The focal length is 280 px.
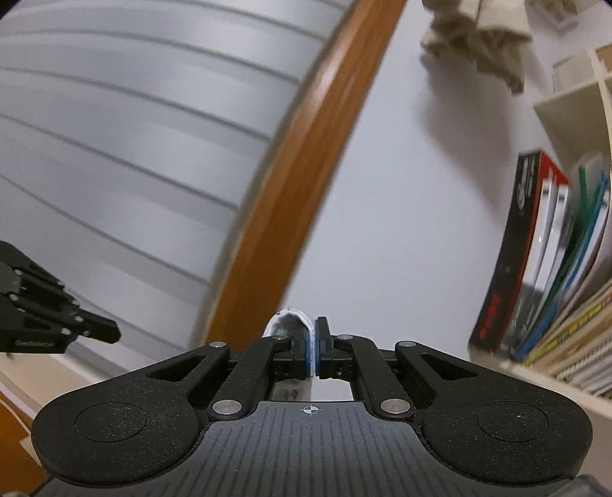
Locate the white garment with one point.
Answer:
(287,319)

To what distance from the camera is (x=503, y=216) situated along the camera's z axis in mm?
447

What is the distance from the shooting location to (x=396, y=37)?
0.395 m

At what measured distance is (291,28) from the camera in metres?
0.406

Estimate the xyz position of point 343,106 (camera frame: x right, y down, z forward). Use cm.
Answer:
(4.9, -22.7, 38.8)

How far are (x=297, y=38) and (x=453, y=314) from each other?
557 mm

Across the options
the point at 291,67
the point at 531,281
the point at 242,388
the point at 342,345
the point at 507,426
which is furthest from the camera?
the point at 291,67

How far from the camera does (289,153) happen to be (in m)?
0.383

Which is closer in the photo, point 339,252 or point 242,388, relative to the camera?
point 242,388

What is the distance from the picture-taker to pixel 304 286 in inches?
15.55

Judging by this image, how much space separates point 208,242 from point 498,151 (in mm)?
550

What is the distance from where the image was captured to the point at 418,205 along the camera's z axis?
0.421 meters

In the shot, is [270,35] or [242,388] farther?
[270,35]

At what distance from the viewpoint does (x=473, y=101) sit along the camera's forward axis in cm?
42.7

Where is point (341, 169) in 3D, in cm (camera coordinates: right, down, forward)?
(4.4, -12.8, 40.2)

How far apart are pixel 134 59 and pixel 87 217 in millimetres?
316

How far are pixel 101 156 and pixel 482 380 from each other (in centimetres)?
57.8

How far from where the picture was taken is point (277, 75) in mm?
414
